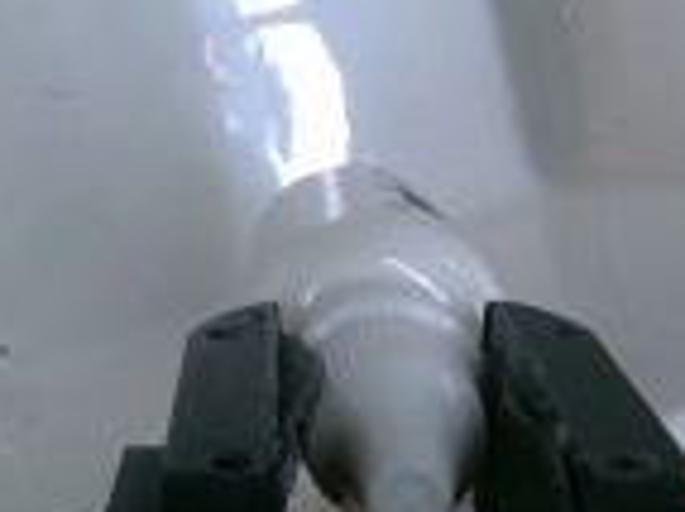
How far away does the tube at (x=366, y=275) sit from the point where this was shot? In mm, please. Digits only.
117
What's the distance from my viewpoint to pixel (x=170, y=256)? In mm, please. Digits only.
224
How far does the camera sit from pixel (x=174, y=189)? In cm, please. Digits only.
22
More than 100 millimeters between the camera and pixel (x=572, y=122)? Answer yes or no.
yes
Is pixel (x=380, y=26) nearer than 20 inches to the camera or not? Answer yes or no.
yes
